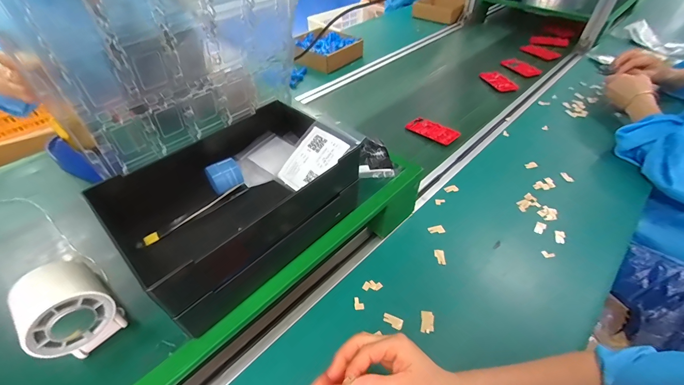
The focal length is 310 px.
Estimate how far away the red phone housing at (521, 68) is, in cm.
101.0
